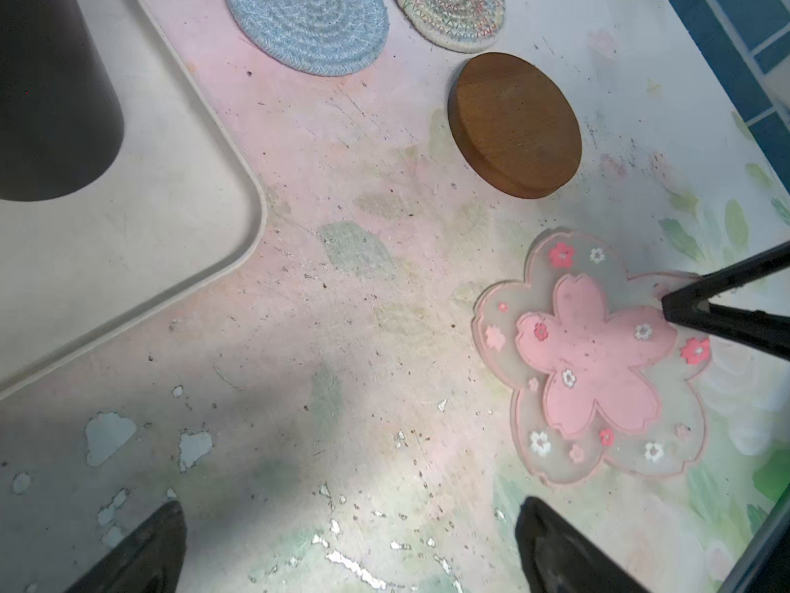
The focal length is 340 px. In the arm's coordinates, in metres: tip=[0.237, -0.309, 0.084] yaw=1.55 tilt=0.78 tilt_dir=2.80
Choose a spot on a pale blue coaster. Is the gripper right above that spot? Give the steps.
Pale blue coaster: pixel (320, 27)
Where the gripper would land: (298, 473)
Gap right in the image ≈ 0.003 m
Gap up in the image ≈ 0.253 m
Image right, in the arm's axes = (cos(yaw), sin(yaw)) = (cos(1.55), sin(1.55)) = (0.021, 1.000)
Image up, in the arm's axes = (-sin(yaw), cos(yaw)) = (-1.000, 0.021)
Move = gap right · image right + gap up · image up = 0.003 · (0.021, 1.000) + 0.253 · (-1.000, 0.021) = (-0.253, 0.008) m
New position = tip + move = (0.237, -0.309) + (-0.253, 0.008) = (-0.016, -0.301) m
Distance to move = √((-0.253)² + 0.008²) = 0.253 m
Lined up (within 0.02 m)? 0.253 ≥ 0.02, so no
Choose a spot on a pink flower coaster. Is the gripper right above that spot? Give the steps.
Pink flower coaster: pixel (577, 340)
Where the gripper would land: (298, 473)
Gap right in the image ≈ 0.186 m
Gap up in the image ≈ 0.070 m
Image right, in the arm's axes = (cos(yaw), sin(yaw)) = (cos(1.55), sin(1.55)) = (0.021, 1.000)
Image up, in the arm's axes = (-sin(yaw), cos(yaw)) = (-1.000, 0.021)
Move = gap right · image right + gap up · image up = 0.186 · (0.021, 1.000) + 0.070 · (-1.000, 0.021) = (-0.066, 0.187) m
New position = tip + move = (0.237, -0.309) + (-0.066, 0.187) = (0.171, -0.122) m
Distance to move = √((-0.066)² + 0.187²) = 0.198 m
Lined up (within 0.02 m)? 0.198 ≥ 0.02, so no
